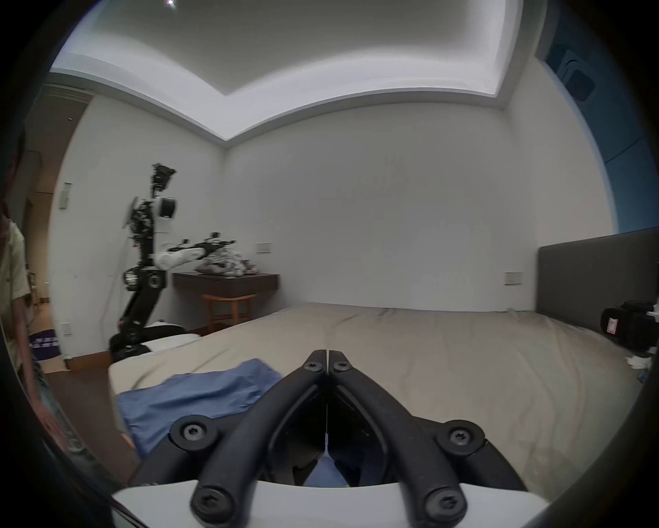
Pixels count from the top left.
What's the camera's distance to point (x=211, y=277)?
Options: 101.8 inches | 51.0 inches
51.0 inches

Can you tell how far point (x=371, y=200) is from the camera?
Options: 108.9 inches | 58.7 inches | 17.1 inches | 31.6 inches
58.7 inches

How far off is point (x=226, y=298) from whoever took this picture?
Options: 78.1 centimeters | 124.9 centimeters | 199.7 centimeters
124.9 centimeters

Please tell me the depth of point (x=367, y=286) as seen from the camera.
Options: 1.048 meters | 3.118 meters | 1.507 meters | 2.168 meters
1.507 meters

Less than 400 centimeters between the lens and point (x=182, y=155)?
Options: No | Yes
Yes

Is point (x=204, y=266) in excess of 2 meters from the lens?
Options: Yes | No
No

